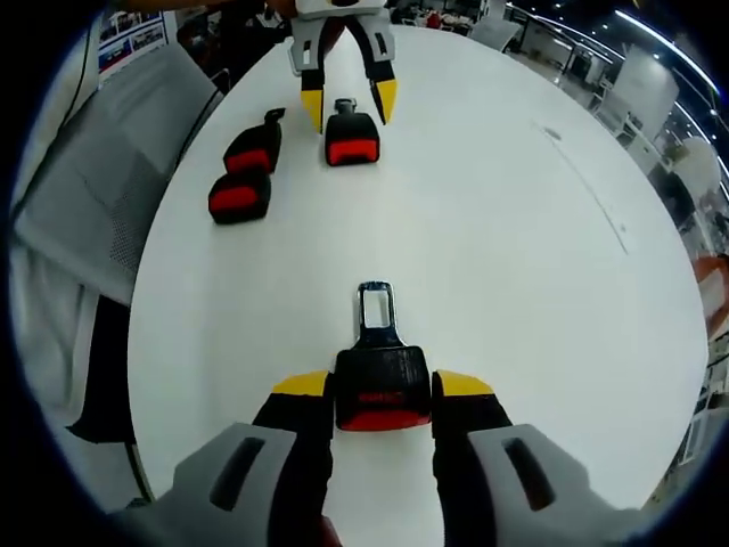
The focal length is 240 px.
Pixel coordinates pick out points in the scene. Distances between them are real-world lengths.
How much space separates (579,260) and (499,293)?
0.126 metres

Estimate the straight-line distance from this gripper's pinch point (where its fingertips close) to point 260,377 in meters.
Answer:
0.074

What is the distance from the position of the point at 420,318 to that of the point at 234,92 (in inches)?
21.78

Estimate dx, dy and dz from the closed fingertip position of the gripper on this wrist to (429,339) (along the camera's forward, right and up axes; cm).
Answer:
(2.2, 3.3, 2.0)

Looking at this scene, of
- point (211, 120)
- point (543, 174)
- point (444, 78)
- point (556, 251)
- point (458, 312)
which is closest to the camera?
point (458, 312)

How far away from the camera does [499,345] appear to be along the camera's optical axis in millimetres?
145

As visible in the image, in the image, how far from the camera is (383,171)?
8.53 inches

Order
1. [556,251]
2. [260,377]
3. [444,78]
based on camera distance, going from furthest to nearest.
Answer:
1. [444,78]
2. [556,251]
3. [260,377]

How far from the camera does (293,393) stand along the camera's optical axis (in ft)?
0.274

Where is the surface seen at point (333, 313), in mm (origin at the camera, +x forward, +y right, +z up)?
(153, -25, -26)

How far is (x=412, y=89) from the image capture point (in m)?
0.330

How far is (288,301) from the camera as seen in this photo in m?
0.155

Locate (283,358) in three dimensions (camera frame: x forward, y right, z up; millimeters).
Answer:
(138, -55, -53)

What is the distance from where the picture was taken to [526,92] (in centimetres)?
44.2

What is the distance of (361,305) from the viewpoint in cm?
15.0

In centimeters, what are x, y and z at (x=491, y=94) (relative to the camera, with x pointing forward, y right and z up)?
(37.2, 26.2, 39.3)

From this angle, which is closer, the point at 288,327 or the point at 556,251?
the point at 288,327

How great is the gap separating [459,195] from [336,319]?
15.6 cm

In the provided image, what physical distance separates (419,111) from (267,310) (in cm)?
32.4

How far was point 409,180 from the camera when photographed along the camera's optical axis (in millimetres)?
212

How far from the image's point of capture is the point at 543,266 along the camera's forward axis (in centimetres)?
17.7

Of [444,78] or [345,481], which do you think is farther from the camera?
[444,78]

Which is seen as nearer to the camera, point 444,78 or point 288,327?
point 288,327

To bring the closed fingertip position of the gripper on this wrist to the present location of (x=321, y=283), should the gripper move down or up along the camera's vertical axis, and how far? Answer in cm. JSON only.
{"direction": "up", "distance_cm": 5.5}

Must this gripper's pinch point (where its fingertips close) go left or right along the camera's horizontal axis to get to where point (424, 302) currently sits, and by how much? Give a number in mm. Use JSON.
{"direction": "right", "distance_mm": 31}

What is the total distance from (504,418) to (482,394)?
0.055 feet

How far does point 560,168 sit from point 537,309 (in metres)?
0.274
